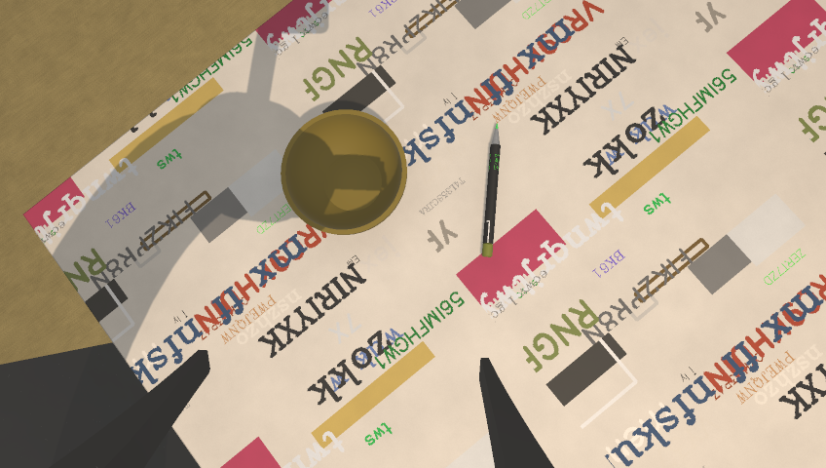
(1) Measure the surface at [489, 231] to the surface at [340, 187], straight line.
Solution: approx. 12.4 cm
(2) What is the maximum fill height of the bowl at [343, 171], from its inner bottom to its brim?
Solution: approx. 3.7 cm
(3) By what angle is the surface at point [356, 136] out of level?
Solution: approx. 54°
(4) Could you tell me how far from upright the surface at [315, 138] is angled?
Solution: approx. 22°
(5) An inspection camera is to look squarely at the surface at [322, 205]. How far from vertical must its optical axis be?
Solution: approx. 47°
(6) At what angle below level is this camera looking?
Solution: approx. 84°
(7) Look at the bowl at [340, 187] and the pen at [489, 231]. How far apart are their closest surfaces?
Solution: approx. 6.8 cm
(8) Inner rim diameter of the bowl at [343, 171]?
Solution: approx. 8.5 cm
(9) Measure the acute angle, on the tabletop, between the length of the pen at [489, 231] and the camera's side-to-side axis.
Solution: approx. 85°
